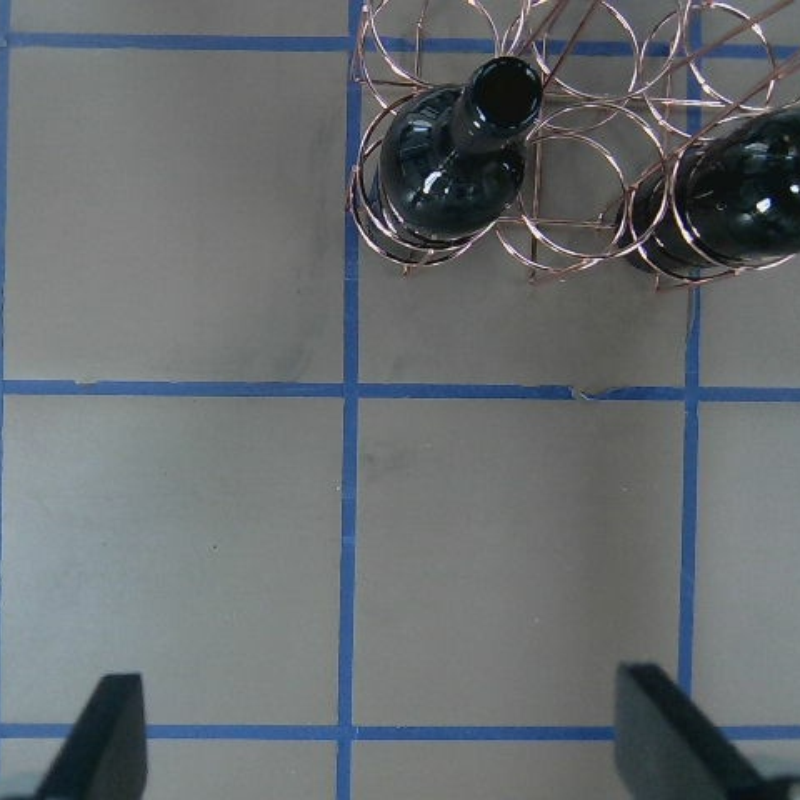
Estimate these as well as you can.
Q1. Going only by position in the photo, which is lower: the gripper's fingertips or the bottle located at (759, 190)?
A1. In the photo, the gripper's fingertips appear lower than the bottle located at (759, 190).

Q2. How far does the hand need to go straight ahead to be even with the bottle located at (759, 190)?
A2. Looks like 22.3 cm.

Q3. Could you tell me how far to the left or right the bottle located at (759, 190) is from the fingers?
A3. 20.1 cm to the right or so.

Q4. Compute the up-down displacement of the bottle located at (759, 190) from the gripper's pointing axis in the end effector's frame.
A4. Shift 13.9 cm up to line up.

